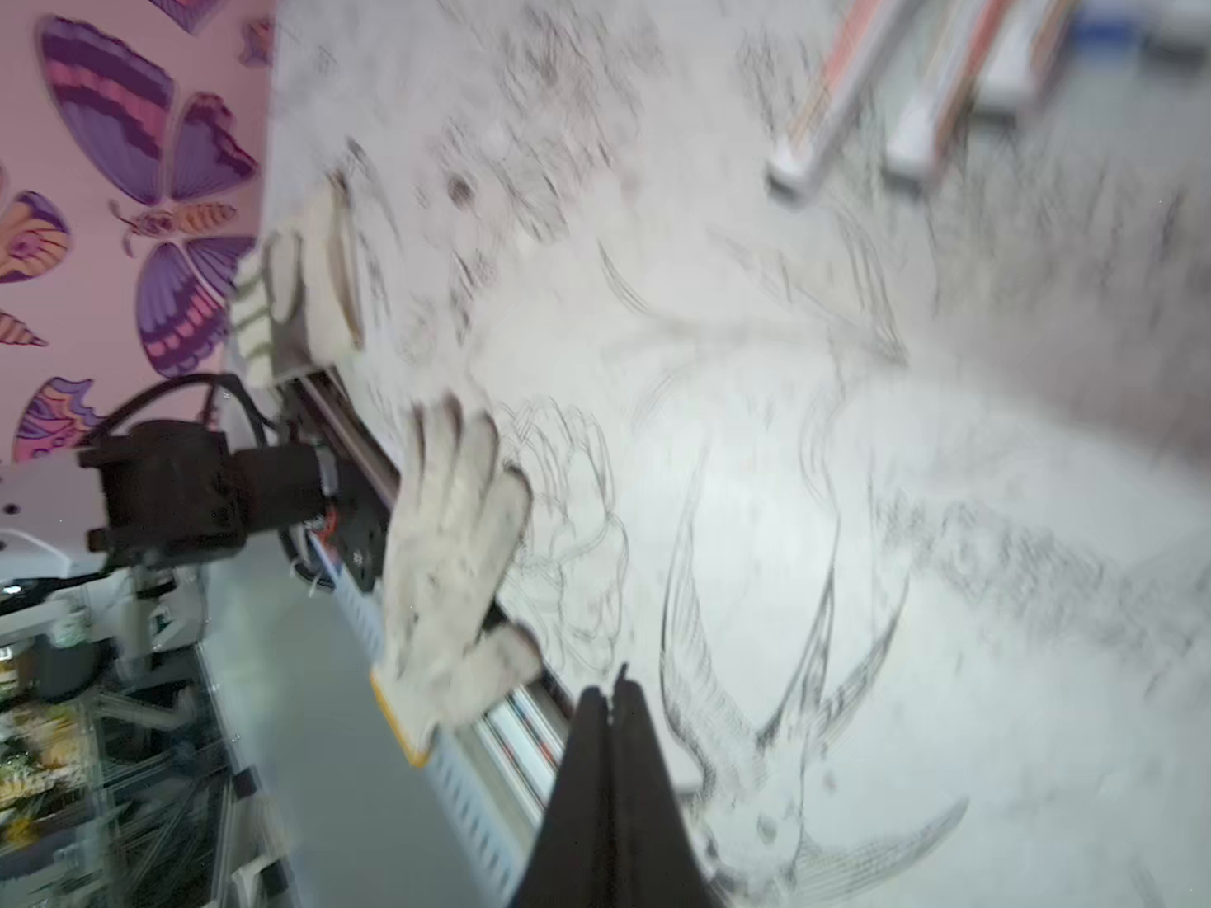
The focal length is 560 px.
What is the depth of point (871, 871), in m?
0.186
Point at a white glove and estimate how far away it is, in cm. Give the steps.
Location: (447, 672)
Opposite edges: (450, 727), (484, 414)
Size in pixels = √((484 - 450)² + (727 - 414)²) = 315 px
Real size ≈ 18.2 cm
Distance from the camera = focal length × real size / size in pixels = 560 × 18.2 / 315 = 32.4 cm
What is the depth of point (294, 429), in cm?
48.6
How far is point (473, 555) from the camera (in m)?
0.326
